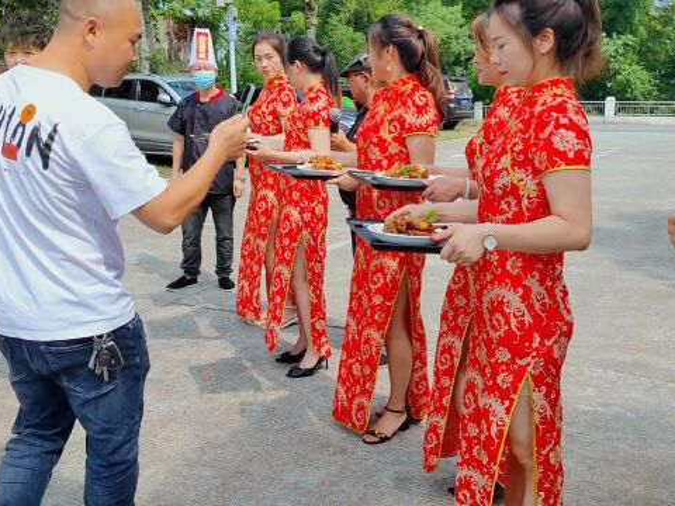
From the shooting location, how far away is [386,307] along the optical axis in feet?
11.7

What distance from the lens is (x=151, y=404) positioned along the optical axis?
165 inches

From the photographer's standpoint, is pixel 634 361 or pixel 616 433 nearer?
pixel 616 433

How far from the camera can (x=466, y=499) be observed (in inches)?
96.8

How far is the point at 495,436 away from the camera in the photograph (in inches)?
91.9

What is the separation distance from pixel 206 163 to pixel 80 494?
189 cm

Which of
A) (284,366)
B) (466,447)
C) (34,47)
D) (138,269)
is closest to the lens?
(466,447)

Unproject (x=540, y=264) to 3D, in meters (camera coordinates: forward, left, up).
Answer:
(2.25, -0.61, -0.04)

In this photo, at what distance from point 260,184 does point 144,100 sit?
10.8m

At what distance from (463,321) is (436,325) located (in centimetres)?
266

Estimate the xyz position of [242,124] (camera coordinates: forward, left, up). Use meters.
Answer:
(2.23, 0.28, 0.38)

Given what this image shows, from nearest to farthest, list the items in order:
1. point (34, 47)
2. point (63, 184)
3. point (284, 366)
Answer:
1. point (63, 184)
2. point (34, 47)
3. point (284, 366)

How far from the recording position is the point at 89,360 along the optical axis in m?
2.08

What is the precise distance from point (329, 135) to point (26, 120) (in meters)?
2.89

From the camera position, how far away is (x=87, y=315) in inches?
81.7

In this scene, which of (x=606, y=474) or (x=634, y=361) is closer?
(x=606, y=474)

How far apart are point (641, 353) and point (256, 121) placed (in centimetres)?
298

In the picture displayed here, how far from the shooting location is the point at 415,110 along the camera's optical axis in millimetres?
3427

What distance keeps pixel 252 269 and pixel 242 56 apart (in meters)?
28.4

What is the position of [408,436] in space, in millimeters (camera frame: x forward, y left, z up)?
(3778, -359, -927)

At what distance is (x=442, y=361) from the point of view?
2.93 m

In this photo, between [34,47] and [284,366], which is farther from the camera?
[284,366]

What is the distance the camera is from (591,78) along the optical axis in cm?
228
